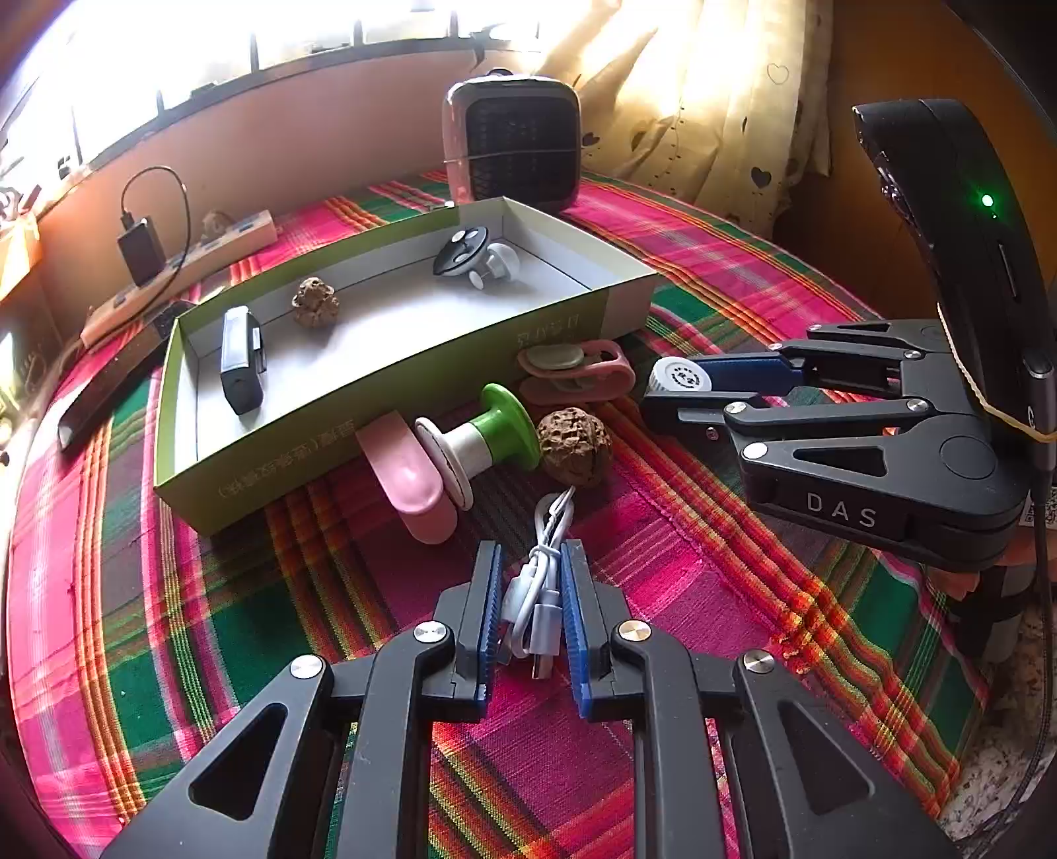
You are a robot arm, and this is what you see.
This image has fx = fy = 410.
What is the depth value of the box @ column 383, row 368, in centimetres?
Roughly 12.9 cm
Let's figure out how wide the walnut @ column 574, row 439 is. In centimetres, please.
Roughly 2.4 cm
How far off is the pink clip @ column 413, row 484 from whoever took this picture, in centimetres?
Roughly 11.7 cm
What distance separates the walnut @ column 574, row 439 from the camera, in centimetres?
Roughly 13.3 cm
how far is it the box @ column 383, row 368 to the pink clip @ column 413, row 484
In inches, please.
Roughly 1.7 in
